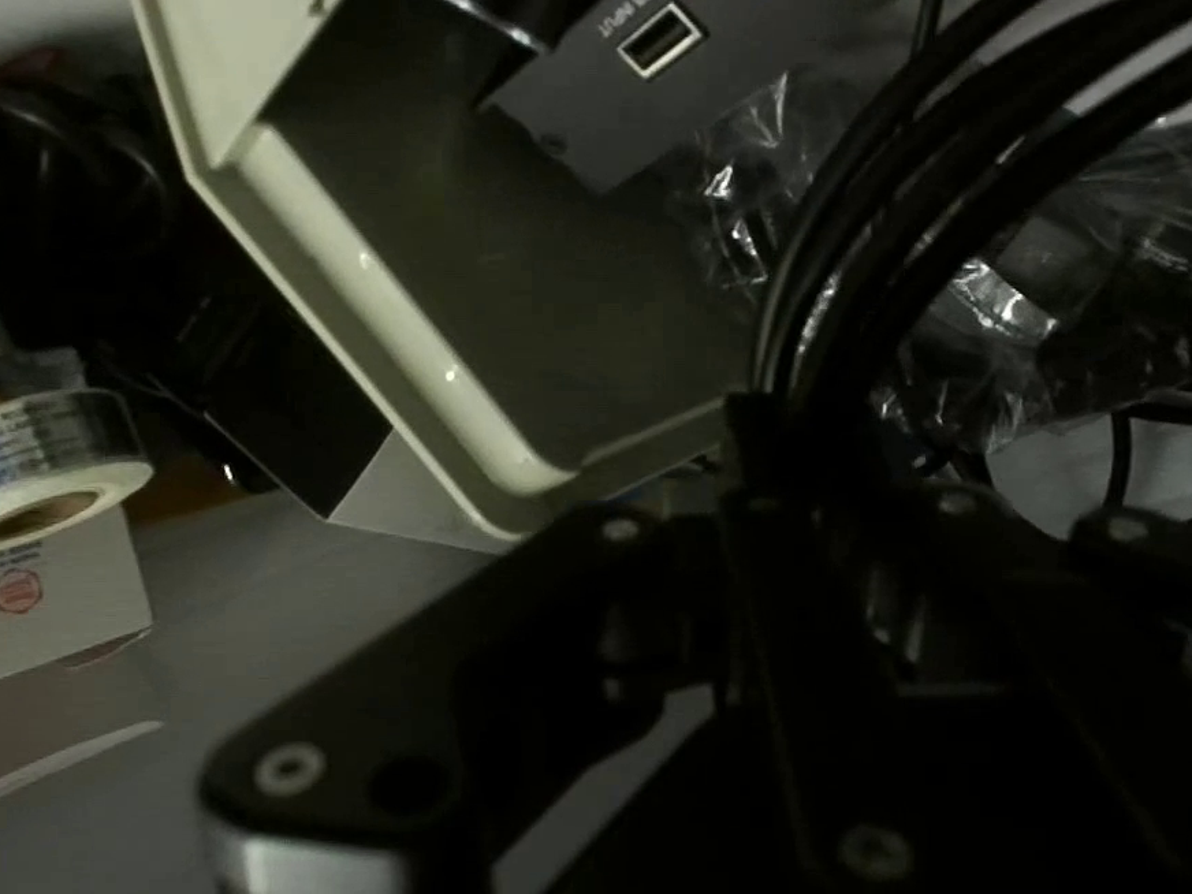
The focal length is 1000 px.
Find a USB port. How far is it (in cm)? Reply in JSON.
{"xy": [660, 38], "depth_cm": 16.9}
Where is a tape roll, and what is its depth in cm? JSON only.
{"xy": [11, 469], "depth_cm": 24.4}
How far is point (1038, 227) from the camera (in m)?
0.27
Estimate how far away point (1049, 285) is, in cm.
26.7
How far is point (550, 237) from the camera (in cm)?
22.2
